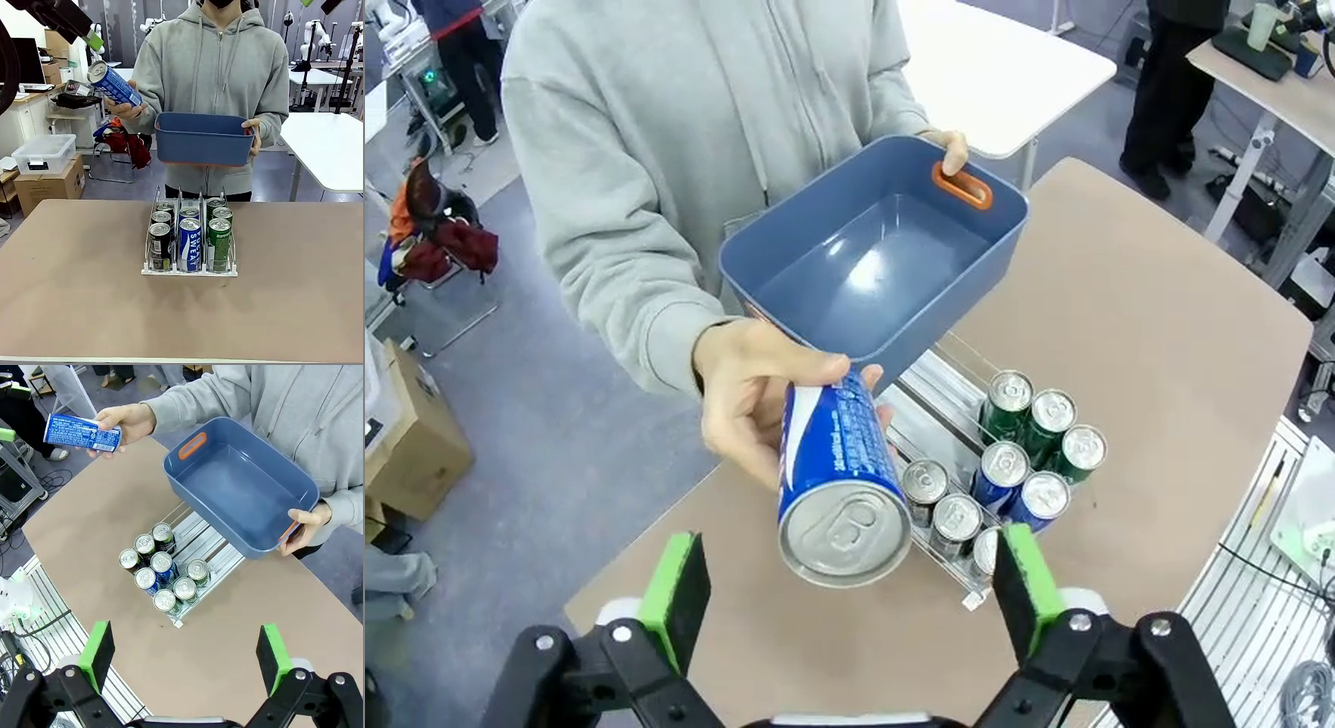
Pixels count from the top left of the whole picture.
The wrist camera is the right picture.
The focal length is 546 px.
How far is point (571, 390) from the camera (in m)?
1.86
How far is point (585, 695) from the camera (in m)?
0.09
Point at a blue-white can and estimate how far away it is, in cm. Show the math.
Position in the image: (841, 483)
Edges: (779, 498), (892, 468)
Size in pixels = √((892 − 779)² + (498 − 468)²) = 117 px
Physical size ≈ 4.8 cm
Distance = focal length × physical size ÷ size in pixels = 546 × 4.8 ÷ 117 = 22.4 cm
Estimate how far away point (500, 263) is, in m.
2.26
